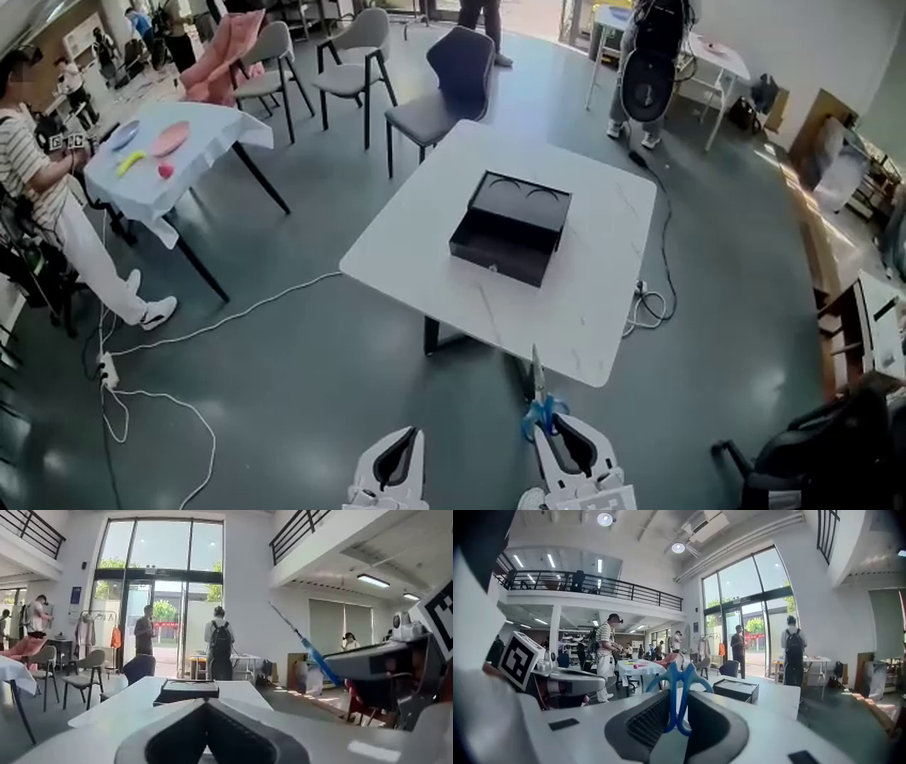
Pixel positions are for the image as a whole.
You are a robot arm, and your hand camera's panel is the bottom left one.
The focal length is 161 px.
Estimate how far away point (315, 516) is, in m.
2.484
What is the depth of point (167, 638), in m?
4.115
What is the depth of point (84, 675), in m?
1.774
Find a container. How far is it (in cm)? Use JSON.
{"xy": [186, 691], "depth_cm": 63.3}
